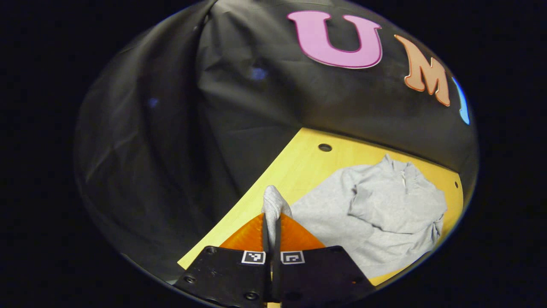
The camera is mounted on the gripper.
Question: depth from camera for the spot at pixel (236, 249)
Answer in centimeters.
Answer: Roughly 7.1 centimetres.

Question: Order the spot at pixel (253, 196) and the spot at pixel (314, 100) by distance to the camera: which is closest?
Answer: The spot at pixel (253, 196).

Question: At what distance from the camera does the spot at pixel (219, 97) appear? Answer in centimeters.
Answer: Roughly 49.6 centimetres.

Question: depth from camera for the spot at pixel (298, 60)
Answer in centimeters.
Answer: Roughly 35.7 centimetres.

